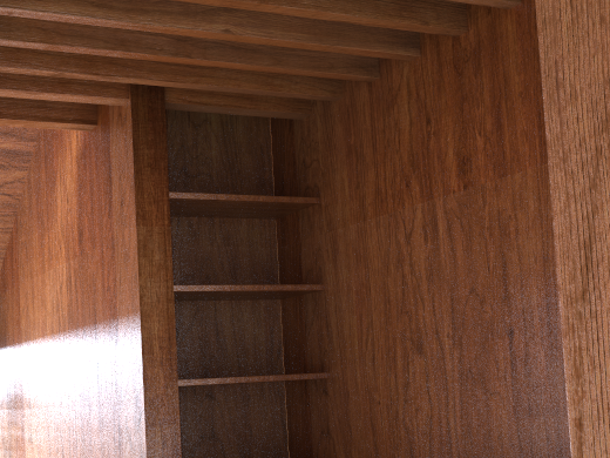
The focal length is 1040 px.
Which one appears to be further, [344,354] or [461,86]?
[344,354]

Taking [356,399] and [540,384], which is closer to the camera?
[540,384]

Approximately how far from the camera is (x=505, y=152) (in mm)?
3461

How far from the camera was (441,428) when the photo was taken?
372cm

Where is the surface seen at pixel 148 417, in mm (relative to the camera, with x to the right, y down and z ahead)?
(-611, 734, 4005)

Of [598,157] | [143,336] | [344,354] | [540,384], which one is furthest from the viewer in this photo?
[344,354]

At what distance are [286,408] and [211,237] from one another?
2.81 feet

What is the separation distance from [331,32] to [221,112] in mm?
903

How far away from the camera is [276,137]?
4.91 meters

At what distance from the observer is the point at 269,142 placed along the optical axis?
4946 millimetres

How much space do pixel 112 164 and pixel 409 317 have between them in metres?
1.43

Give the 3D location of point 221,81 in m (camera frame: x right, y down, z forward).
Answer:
(-0.33, -0.57, 4.12)

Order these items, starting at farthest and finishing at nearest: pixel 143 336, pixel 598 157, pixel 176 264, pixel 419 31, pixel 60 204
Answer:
pixel 60 204, pixel 176 264, pixel 143 336, pixel 419 31, pixel 598 157

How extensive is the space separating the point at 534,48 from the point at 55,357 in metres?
2.91

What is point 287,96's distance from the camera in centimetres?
432

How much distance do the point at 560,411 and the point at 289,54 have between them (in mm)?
1663

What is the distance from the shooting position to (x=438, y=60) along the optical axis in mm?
3800

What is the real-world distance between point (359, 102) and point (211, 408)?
58.5 inches

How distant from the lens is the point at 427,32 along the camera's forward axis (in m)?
3.64

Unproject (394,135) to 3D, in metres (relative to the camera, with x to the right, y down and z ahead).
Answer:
(0.34, -0.36, 4.03)

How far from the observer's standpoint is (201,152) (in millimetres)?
4765

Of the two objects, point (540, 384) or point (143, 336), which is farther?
point (143, 336)

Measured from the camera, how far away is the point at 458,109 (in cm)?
369
